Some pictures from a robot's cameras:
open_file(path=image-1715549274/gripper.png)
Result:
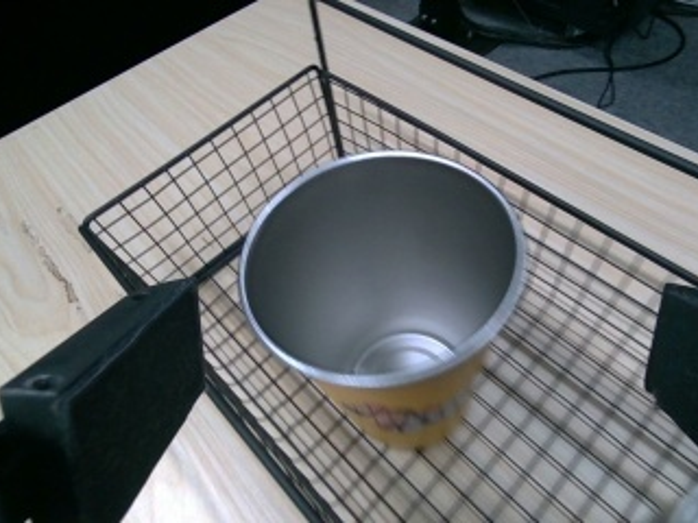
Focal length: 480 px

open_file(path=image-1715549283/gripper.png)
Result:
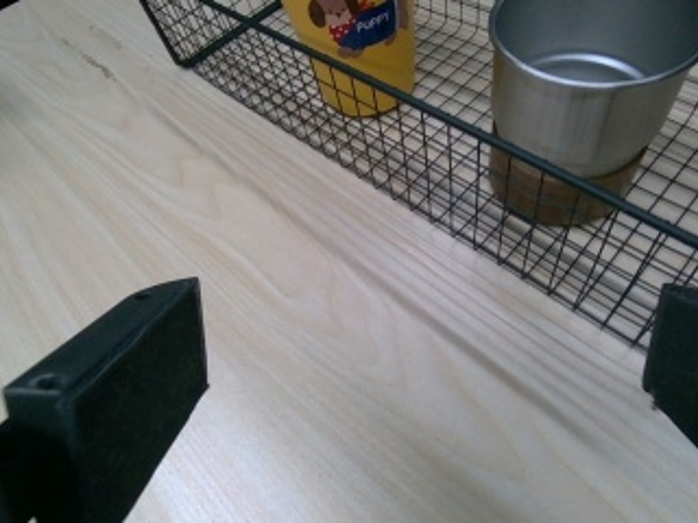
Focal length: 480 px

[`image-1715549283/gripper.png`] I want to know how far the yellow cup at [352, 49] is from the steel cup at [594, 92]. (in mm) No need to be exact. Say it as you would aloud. one hundred thirty-five millimetres
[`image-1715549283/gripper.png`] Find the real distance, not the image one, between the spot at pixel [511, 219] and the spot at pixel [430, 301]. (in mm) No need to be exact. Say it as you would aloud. sixty-one millimetres
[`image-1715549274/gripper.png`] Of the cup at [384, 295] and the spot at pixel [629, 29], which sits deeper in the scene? the spot at pixel [629, 29]
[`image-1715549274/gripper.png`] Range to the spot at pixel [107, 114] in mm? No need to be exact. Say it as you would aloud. four hundred millimetres
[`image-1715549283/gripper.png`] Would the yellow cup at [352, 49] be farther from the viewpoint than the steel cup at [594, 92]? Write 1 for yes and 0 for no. 1
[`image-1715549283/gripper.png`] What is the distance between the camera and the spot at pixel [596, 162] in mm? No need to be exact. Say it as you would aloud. one hundred eighty-two millimetres
